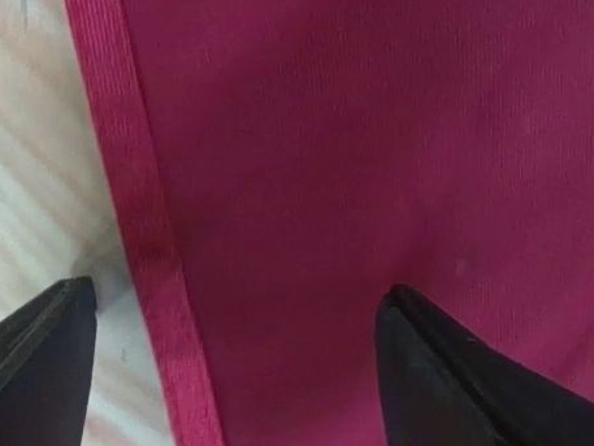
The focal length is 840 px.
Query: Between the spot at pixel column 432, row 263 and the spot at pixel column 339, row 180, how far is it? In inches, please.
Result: 1.0 in
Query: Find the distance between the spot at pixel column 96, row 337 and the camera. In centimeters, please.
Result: 15.1 cm
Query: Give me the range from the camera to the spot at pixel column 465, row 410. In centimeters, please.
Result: 9.1 cm
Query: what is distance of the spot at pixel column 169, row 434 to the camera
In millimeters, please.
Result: 170 mm
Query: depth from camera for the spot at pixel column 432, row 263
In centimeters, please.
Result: 15.7 cm
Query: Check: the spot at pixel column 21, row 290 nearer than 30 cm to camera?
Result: Yes
